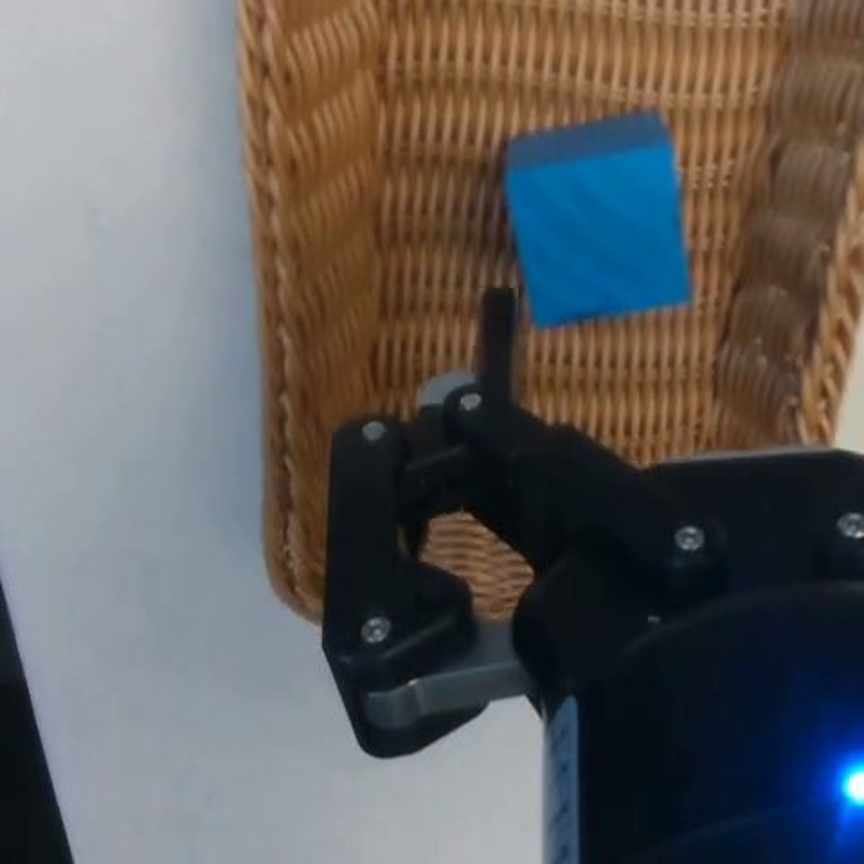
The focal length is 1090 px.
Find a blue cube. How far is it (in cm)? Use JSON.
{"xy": [594, 189], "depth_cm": 31.8}
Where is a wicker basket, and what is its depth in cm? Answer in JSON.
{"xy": [386, 107], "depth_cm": 35.6}
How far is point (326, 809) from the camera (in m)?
0.534
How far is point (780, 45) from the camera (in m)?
0.350
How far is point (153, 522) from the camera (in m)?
0.451
